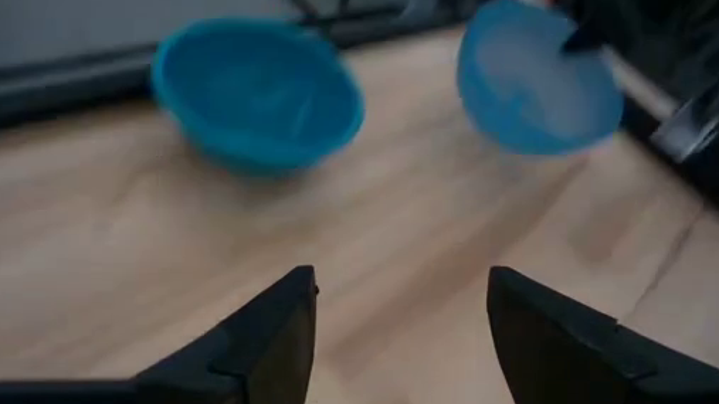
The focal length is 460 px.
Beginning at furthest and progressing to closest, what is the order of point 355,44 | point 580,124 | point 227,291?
point 355,44 → point 580,124 → point 227,291

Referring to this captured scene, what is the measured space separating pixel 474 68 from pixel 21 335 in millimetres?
398

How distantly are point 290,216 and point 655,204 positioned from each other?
0.441 metres

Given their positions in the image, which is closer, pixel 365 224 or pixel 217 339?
pixel 217 339

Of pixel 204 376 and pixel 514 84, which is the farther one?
pixel 514 84

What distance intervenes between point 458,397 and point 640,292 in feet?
0.791

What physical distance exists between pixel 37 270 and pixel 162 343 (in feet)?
0.287

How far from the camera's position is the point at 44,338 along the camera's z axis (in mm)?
254

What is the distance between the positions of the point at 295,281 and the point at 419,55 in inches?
19.90

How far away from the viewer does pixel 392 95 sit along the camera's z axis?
1.612ft

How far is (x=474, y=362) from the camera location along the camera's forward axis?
0.330 m

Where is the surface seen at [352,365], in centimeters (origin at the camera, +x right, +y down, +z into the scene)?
(-0.5, 10.8, 30.1)

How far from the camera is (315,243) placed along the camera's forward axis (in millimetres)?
350

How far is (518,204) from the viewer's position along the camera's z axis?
0.453 m

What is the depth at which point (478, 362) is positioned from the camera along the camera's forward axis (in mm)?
332

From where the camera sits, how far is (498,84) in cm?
47.1

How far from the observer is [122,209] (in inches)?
12.43

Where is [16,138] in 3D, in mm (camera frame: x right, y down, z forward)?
(-240, -45, 323)

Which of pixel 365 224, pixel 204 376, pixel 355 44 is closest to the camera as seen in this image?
pixel 204 376

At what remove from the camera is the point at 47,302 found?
26.6 cm

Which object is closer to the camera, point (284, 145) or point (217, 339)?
point (217, 339)

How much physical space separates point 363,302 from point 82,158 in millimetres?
227

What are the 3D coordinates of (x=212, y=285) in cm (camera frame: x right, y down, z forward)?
(-9.7, 5.5, 30.3)
